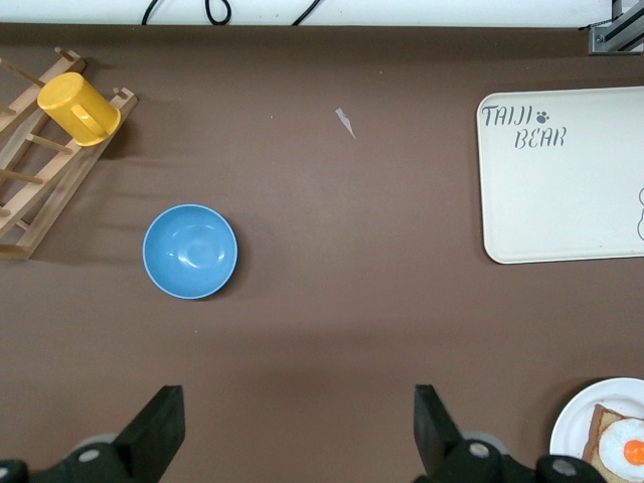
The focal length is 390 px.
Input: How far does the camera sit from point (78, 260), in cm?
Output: The depth is 59.9 cm.
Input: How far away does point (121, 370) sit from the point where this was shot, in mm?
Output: That's 598 mm.
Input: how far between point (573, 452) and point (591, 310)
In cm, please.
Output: ~21.9 cm
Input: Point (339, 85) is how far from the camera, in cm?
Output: It's about 60.6 cm away.
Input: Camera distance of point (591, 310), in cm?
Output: It's about 60.4 cm away.
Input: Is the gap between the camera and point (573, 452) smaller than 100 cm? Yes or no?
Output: yes
